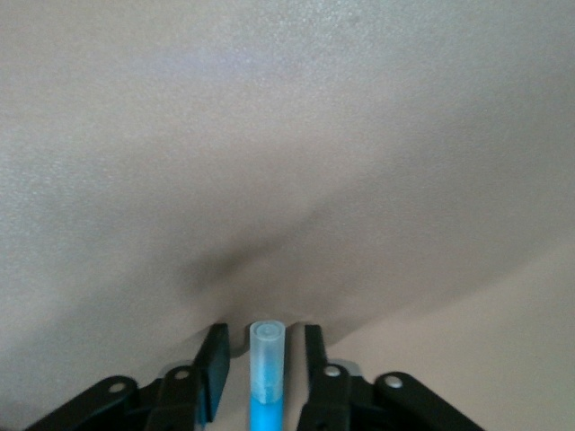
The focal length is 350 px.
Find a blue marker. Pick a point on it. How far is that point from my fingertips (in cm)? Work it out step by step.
Where the fingertips would meet: at (266, 343), depth ≈ 16.4 cm
Blue marker: at (268, 332), depth ≈ 15.0 cm
Forward = object depth - fingertip depth = 15.0 - 16.4 = -1.4 cm
Right of the fingertips ≈ 0.2 cm
Down from the fingertips ≈ -1.0 cm
Straight-line distance = √(forward² + right² + down²) = √((-1.4)² + 0.2² + (-1.0)²) = 1.7 cm
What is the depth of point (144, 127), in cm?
12.7
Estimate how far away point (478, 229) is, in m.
0.158
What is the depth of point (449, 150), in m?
0.145
